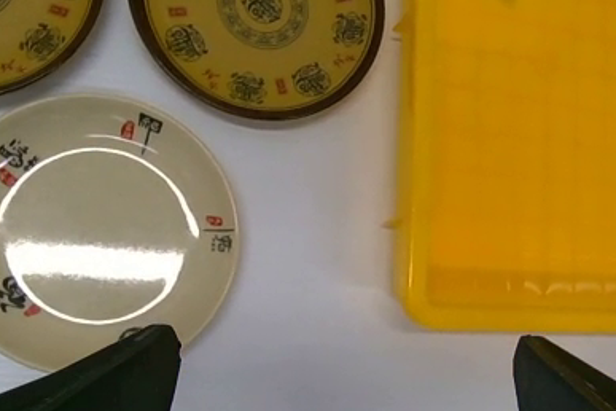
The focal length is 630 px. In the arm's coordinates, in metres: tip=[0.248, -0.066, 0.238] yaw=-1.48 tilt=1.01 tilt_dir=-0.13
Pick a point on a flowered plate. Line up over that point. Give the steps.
Flowered plate: at (86, 223)
Spot straight below the gripper: (230, 334)
Gap right in the image ≈ -0.080 m
Gap up in the image ≈ 0.060 m
Image right, in the arm's axes = (cos(yaw), sin(yaw)) = (cos(-1.48), sin(-1.48)) = (0.091, -0.996)
Image up, in the arm's axes = (-sin(yaw), cos(yaw)) = (0.996, 0.091)
Move = gap right × image right + gap up × image up = -0.080 × (0.091, -0.996) + 0.060 × (0.996, 0.091) = (0.052, 0.085) m
Goal = tip + move = (0.248, -0.066) + (0.052, 0.085) = (0.300, 0.019) m
Length of the move = √(0.052² + 0.085²) = 0.100 m
Lined up before moving (within 0.02 m)? 0.100 ≥ 0.02, so no
